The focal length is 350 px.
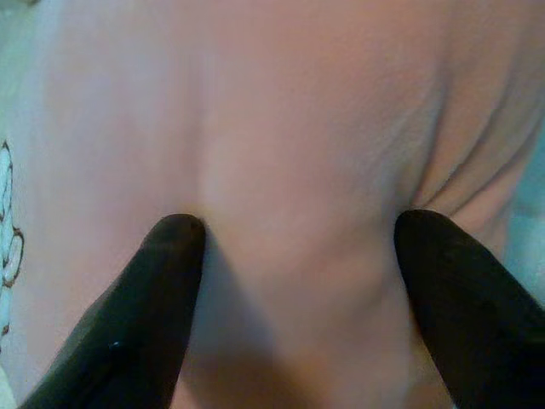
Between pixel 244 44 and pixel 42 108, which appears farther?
pixel 42 108

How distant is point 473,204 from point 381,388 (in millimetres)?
55

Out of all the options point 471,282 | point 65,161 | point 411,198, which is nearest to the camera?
point 471,282

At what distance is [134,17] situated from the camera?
10.6cm

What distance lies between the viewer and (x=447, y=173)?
0.091 m

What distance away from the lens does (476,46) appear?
82 millimetres

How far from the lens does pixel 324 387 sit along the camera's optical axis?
0.089 meters

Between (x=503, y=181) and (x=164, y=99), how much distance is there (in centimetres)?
9.8

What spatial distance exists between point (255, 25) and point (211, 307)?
0.241ft

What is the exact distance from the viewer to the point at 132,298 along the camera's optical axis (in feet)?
0.207

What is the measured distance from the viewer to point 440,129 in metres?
0.086

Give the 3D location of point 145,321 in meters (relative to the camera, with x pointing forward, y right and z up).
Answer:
(0.061, -0.022, -0.021)

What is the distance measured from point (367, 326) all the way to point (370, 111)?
5.3 centimetres

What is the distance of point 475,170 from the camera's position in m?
0.093

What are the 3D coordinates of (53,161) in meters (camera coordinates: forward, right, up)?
(0.124, -0.078, 0.015)

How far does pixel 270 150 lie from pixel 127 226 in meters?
0.052

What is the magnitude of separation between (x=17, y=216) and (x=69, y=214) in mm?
40

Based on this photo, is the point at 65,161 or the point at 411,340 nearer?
the point at 411,340

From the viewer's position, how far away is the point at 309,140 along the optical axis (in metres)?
0.084

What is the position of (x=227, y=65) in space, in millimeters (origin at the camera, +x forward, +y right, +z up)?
(89, -11, 35)

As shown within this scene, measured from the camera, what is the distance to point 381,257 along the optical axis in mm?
90

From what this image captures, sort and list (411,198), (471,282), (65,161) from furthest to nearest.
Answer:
(65,161), (411,198), (471,282)

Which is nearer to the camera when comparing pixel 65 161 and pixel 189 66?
pixel 189 66
